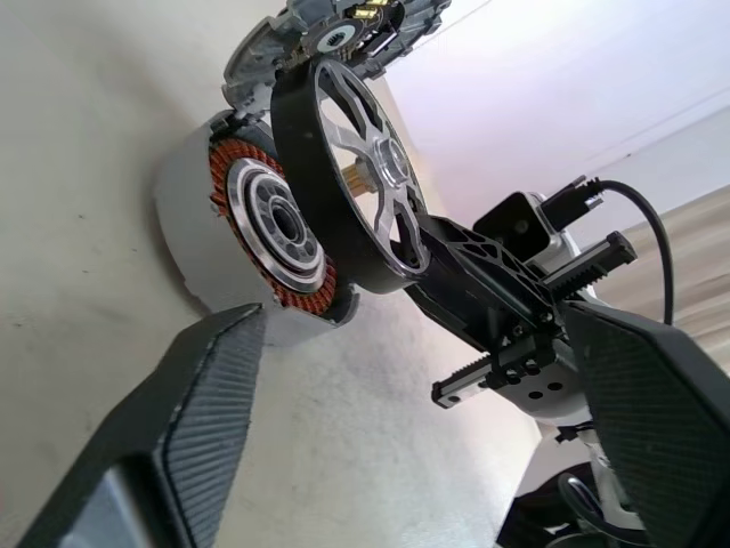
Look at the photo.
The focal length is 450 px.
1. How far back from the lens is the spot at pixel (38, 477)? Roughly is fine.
0.09 m
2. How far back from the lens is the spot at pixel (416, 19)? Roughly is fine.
0.16 m
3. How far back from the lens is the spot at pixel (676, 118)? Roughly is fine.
1.02 m
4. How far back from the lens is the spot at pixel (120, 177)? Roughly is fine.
0.15 m
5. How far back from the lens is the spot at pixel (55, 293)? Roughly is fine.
0.11 m
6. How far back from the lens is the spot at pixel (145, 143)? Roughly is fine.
0.17 m
